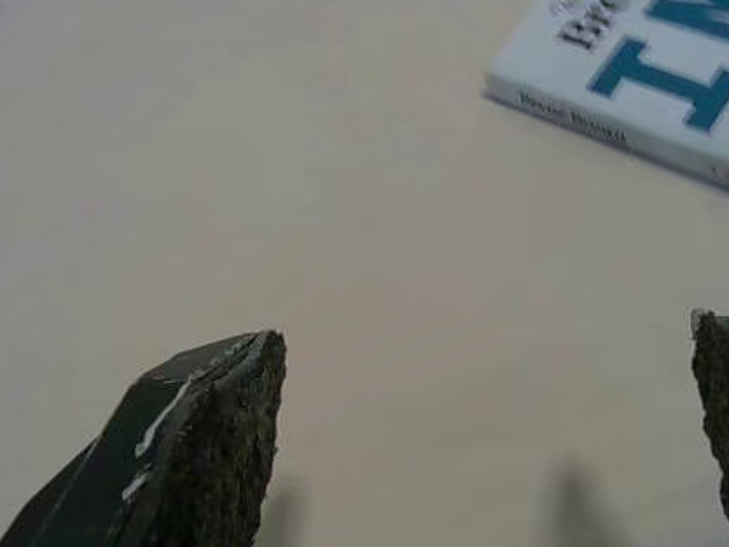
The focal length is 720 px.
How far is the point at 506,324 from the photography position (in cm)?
17.5

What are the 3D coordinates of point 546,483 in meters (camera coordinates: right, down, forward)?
(0.040, 0.046, 0.153)

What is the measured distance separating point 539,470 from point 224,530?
0.092 metres

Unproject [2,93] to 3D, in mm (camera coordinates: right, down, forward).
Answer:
(-133, -67, 275)

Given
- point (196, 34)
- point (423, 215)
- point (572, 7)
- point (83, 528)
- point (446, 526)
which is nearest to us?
point (83, 528)

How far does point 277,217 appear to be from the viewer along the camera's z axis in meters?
0.211

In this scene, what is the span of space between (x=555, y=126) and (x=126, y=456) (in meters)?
0.174

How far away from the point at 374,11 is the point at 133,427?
0.722 ft

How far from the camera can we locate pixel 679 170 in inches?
7.58

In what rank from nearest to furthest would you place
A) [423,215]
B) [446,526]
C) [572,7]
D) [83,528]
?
[83,528] → [446,526] → [423,215] → [572,7]

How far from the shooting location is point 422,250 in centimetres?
19.4

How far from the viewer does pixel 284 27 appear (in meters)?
0.266

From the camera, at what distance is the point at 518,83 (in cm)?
22.4

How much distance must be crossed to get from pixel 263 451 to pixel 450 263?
101 millimetres

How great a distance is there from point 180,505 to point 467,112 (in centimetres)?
17.6

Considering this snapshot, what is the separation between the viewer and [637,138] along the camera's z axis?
0.201 metres

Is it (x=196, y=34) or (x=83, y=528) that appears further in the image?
(x=196, y=34)

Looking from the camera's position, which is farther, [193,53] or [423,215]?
[193,53]

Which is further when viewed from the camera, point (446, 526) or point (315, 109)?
point (315, 109)

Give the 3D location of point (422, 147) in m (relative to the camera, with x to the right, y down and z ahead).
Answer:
(0.018, -0.038, 0.217)

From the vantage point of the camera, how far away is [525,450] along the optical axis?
158 mm

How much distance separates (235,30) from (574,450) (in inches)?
7.78

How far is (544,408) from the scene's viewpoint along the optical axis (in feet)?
0.531
